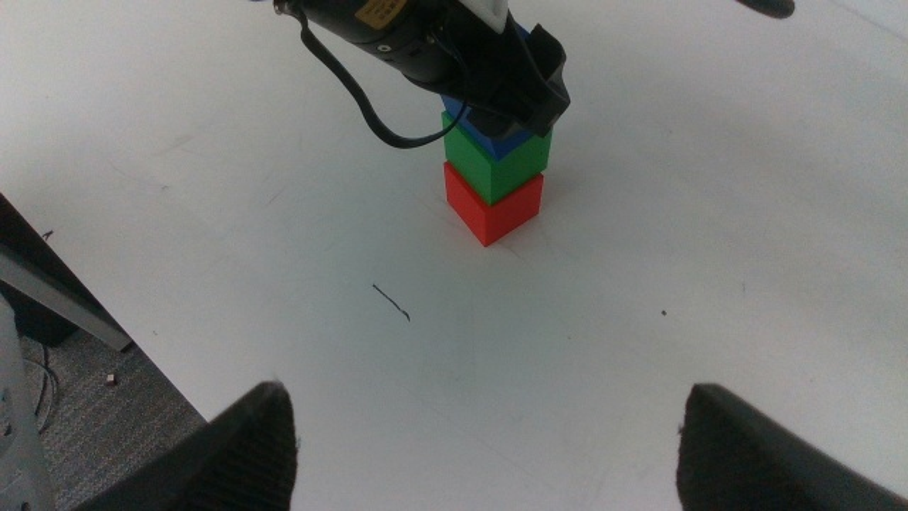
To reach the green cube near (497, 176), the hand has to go right.
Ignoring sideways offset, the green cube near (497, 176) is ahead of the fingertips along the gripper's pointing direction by 28.4 centimeters.
